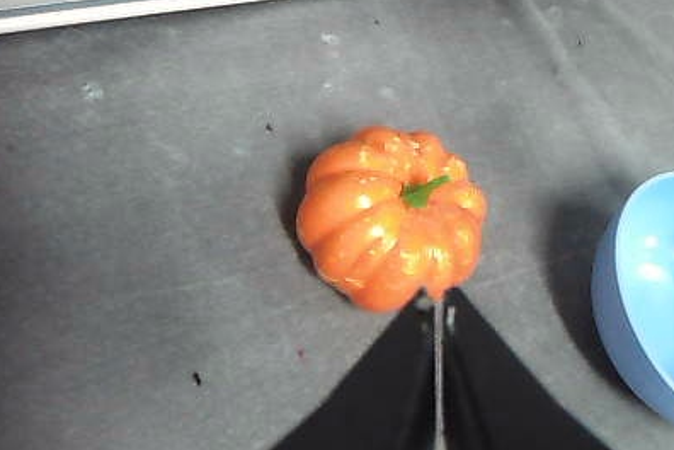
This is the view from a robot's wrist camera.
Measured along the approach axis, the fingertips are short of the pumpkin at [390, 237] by 7.1 inches.
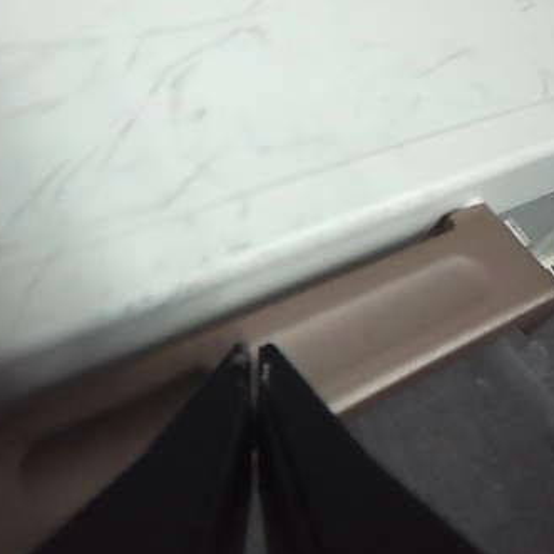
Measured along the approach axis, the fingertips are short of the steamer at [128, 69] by 1.7 inches.
